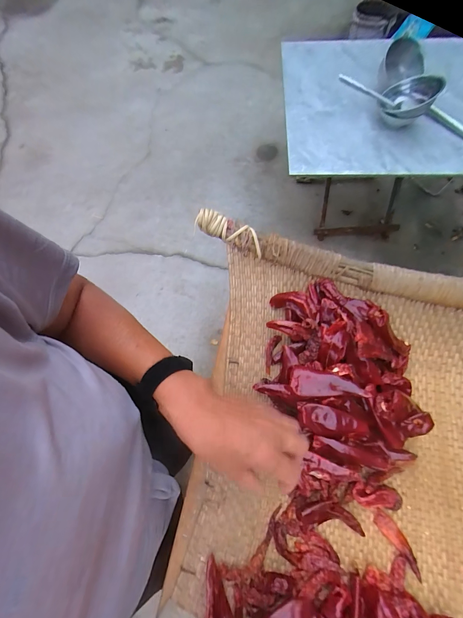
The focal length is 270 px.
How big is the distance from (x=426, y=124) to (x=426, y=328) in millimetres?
955

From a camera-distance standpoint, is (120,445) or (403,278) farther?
(403,278)

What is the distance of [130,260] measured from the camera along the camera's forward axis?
52.78 inches

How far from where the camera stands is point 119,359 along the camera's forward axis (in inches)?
11.07

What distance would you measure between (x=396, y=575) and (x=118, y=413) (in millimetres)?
389

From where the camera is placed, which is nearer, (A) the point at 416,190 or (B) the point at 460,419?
(B) the point at 460,419

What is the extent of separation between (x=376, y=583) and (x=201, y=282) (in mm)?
1157

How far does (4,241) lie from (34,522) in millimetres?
181

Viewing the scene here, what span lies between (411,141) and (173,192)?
104.2cm

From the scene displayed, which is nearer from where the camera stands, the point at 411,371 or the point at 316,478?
the point at 316,478

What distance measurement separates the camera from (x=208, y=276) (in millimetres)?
1339

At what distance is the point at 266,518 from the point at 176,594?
127 mm

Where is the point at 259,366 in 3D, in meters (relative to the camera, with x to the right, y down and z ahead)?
(0.041, 0.086, 0.398)

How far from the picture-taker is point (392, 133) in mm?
971

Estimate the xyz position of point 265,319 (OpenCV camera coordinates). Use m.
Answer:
(0.053, 0.017, 0.420)

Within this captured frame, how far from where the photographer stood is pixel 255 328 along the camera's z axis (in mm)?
410

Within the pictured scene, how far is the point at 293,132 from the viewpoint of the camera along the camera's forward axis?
38.29 inches

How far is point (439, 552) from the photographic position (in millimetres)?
335

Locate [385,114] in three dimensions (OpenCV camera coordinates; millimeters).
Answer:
(535, -675, 948)

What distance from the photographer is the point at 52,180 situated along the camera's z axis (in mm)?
1523

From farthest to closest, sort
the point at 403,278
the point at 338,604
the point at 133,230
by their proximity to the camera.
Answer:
the point at 133,230
the point at 403,278
the point at 338,604

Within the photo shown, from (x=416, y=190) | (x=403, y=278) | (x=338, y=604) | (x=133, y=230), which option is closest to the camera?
(x=338, y=604)

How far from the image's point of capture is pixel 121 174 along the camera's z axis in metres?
1.437
